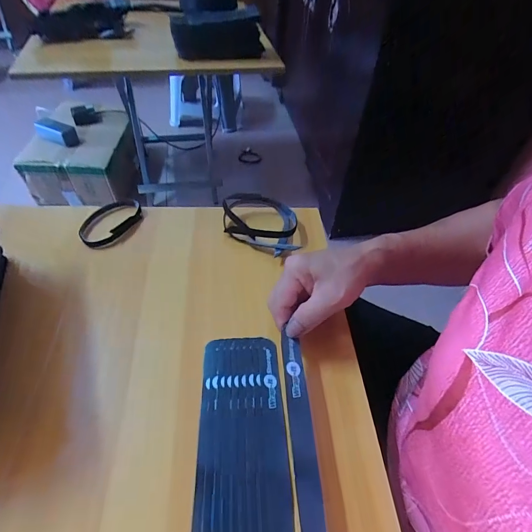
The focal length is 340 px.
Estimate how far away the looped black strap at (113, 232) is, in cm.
43.7
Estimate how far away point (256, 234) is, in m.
0.420
